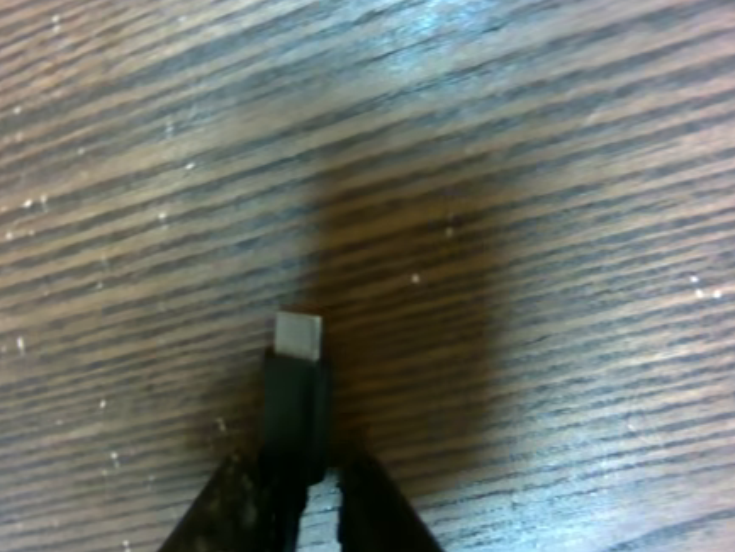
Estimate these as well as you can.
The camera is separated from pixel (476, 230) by 9.0 cm.
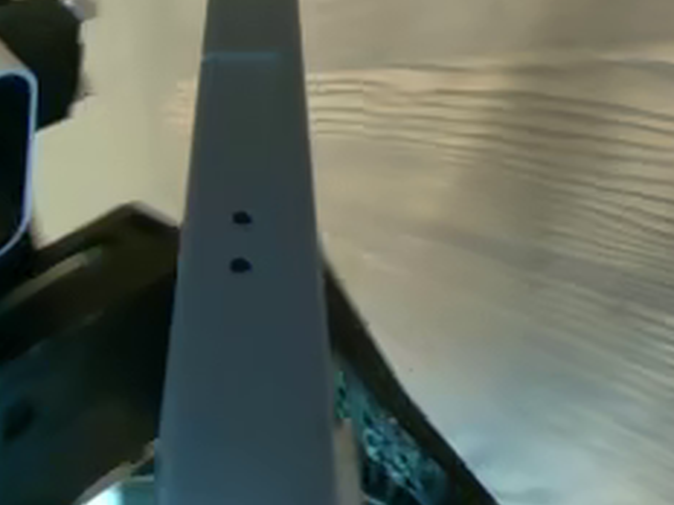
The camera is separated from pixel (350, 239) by 53.6 cm.
